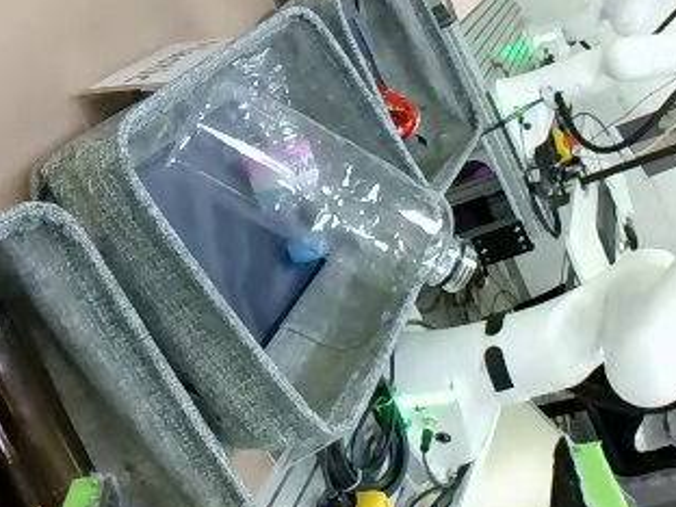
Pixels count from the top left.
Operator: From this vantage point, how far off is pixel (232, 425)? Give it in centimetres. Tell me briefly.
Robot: Measured from the camera, pixel (232, 425) is 45.4 cm away.
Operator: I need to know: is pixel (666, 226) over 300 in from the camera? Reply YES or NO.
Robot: NO.
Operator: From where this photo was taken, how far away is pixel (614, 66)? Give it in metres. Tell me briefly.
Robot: Pixel (614, 66) sits 1.778 m from the camera.
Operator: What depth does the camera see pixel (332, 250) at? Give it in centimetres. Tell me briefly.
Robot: Pixel (332, 250) appears at a camera distance of 59.6 cm.
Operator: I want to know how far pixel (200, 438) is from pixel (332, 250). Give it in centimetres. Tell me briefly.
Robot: The segment joining pixel (200, 438) and pixel (332, 250) has a length of 23.5 cm.
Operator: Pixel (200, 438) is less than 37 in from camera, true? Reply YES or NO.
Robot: YES.
